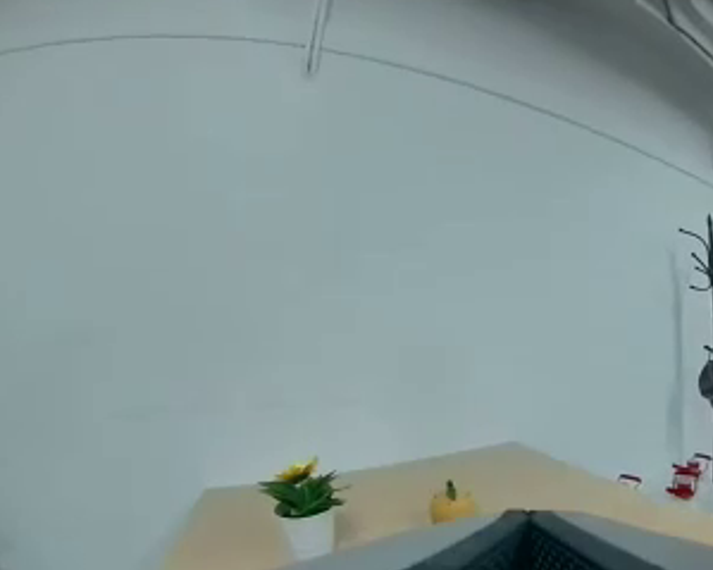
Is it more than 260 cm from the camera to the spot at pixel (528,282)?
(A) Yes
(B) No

B

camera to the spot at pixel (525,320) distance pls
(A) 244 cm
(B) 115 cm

B

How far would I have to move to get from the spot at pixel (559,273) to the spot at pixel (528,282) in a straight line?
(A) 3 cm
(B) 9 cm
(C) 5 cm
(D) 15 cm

D

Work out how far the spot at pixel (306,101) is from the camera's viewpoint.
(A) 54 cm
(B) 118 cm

B

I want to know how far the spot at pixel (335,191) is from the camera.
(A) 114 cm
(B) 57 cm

A

